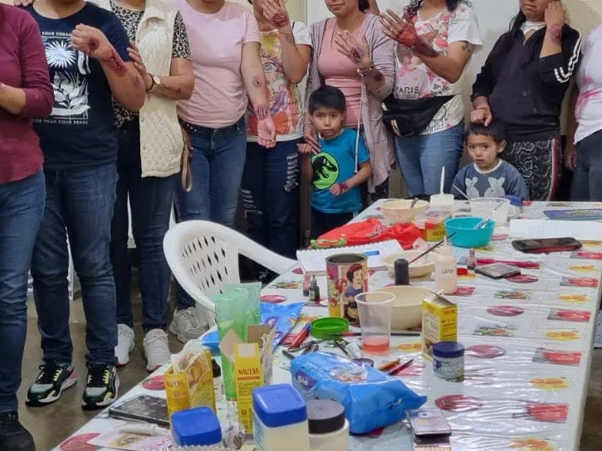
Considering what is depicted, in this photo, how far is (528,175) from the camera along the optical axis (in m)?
3.44

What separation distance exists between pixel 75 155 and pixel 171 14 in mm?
666

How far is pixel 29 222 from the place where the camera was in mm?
2543

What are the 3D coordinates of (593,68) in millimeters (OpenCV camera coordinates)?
(1160, -624, 3330)

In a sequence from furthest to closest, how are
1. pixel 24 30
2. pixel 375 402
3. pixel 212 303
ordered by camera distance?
pixel 24 30
pixel 212 303
pixel 375 402

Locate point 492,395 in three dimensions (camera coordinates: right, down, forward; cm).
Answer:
(33, 29, 147)

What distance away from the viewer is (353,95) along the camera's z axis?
3.60 m

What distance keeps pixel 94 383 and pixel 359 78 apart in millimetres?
1597

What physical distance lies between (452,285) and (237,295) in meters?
0.65

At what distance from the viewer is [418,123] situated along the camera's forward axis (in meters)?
3.55

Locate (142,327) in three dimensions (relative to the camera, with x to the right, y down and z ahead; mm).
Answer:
(-665, 424, 3730)

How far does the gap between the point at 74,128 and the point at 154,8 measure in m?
0.59

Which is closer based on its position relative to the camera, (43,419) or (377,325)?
(377,325)

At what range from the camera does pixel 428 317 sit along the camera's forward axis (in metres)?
1.64

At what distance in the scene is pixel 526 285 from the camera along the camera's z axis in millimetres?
2059

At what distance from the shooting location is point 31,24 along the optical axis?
2.49 m

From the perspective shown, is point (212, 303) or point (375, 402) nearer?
point (375, 402)

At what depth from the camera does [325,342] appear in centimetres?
168

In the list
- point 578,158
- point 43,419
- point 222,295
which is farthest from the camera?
point 578,158

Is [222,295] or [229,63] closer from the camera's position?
[222,295]

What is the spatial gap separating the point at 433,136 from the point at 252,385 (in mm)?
2377

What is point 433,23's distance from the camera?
3.49m

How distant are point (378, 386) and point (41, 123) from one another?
1708 mm
